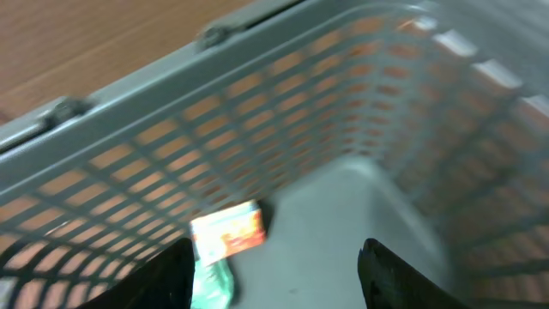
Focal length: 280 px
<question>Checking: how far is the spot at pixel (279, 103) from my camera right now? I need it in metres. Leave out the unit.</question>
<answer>0.234</answer>
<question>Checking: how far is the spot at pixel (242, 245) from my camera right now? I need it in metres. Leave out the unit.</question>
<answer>0.327</answer>
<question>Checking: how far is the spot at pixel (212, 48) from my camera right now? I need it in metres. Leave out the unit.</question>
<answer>0.170</answer>
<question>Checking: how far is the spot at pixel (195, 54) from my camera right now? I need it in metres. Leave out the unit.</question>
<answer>0.170</answer>
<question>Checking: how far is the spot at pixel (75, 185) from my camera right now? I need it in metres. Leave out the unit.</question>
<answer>0.199</answer>
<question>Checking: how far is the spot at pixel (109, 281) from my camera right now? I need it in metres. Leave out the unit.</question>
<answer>0.302</answer>
